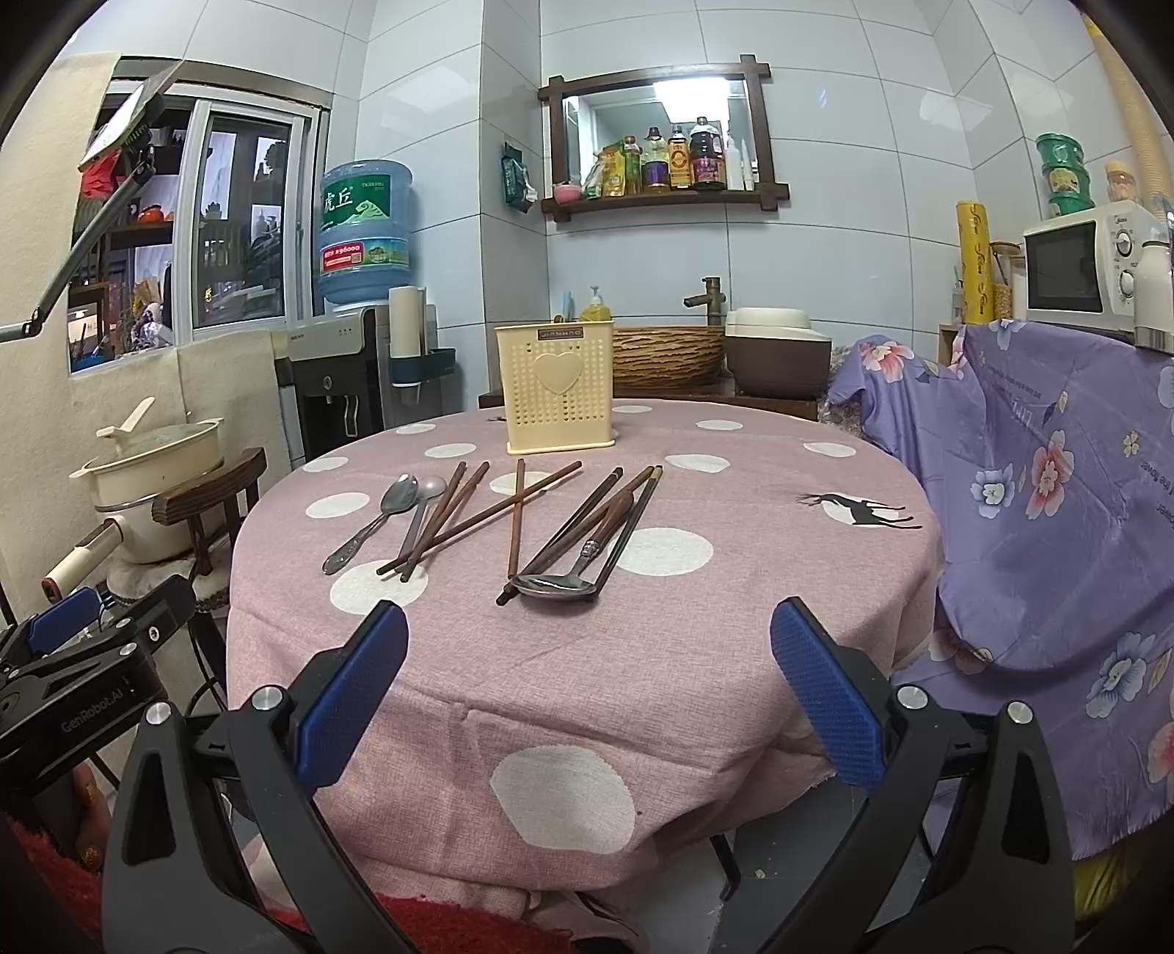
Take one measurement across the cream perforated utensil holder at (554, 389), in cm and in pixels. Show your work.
Real size ≈ 12.9 cm
Edge pixels: (503, 390), (612, 383)
Size in the image = √((612 - 503)² + (390 - 383)²) = 109 px
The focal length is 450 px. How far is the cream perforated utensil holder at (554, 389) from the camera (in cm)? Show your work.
Depth = focal length × real size / size in the image = 450 × 12.9 / 109 = 53.3 cm
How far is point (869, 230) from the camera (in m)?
1.01
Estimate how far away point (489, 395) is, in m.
1.07
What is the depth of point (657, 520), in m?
0.34
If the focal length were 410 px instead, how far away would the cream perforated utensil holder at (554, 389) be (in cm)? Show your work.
Depth = focal length × real size / size in the image = 410 × 12.9 / 109 = 48.5 cm
